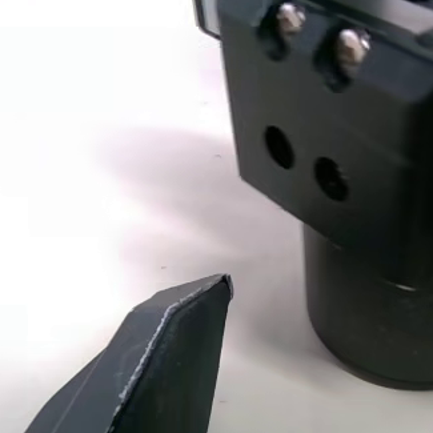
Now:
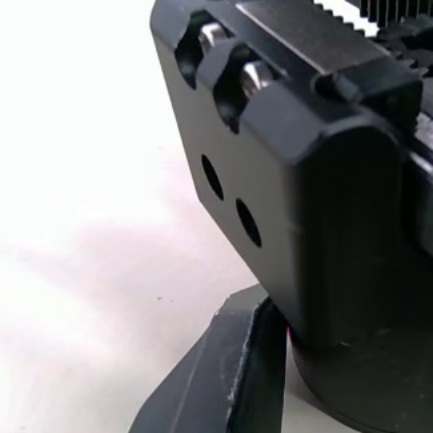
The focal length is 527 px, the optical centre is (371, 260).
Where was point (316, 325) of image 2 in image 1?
moved
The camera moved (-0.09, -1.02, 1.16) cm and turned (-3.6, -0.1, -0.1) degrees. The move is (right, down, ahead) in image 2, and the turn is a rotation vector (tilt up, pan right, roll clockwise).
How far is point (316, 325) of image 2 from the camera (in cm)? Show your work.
Match in image 1: it moved, so can't triangulate
Estimated depth ~ 6.7 cm
